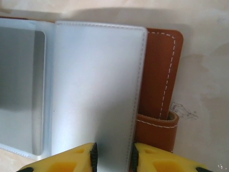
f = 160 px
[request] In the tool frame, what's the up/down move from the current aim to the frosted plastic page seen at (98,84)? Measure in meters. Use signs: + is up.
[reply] +0.04
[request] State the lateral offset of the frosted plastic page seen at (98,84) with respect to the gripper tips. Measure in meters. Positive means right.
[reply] -0.01
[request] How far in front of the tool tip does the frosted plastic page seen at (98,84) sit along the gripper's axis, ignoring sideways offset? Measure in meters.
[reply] 0.01
